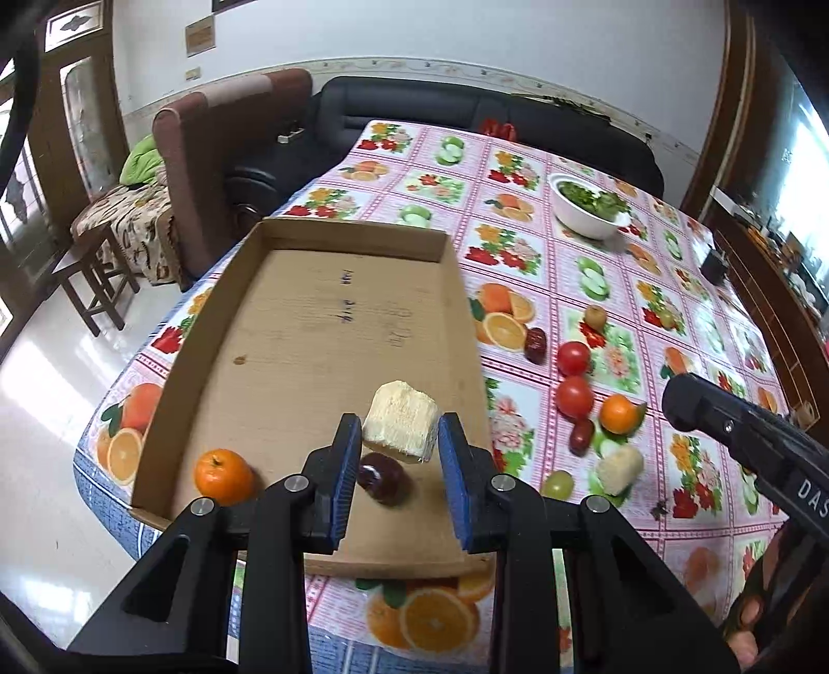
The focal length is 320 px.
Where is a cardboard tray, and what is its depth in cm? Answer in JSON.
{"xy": [320, 312], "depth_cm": 27.1}
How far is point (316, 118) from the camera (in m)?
1.321
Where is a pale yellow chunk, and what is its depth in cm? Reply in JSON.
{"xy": [401, 422], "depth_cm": 11.8}
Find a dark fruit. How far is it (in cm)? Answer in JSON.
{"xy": [537, 340], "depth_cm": 25.7}
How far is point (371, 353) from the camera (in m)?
0.248
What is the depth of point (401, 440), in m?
0.115
